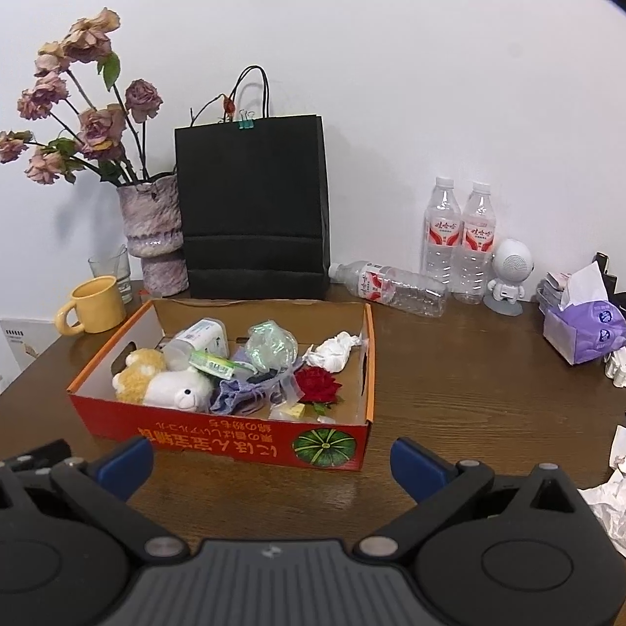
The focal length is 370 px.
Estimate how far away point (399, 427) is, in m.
0.39
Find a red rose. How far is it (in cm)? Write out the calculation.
Pixel: (317, 383)
Edges: (316, 402), (319, 367)
Size in pixels = sqrt((319 - 316)^2 + (402 - 367)^2) = 35 px
Physical size ≈ 4.1 cm
Depth = focal length * physical size / size in pixels = 370 * 4.1 / 35 = 43.3 cm
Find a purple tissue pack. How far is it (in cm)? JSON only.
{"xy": [584, 332], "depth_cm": 39.5}
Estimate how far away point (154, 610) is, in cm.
3.9
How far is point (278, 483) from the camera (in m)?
0.34
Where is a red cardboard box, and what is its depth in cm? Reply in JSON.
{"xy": [257, 439], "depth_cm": 33.7}
